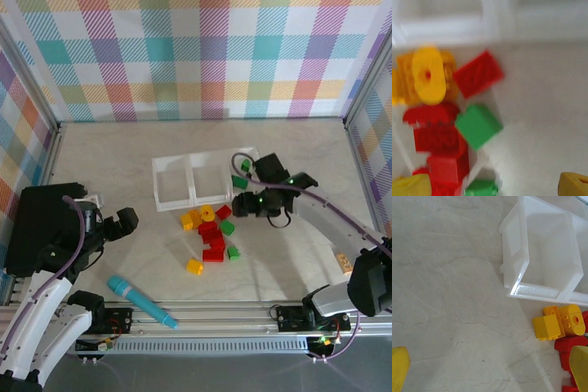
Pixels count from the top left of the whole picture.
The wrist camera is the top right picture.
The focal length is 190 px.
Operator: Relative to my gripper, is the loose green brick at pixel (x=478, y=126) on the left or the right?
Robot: left
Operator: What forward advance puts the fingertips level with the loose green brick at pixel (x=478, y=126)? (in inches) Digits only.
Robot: 3.9
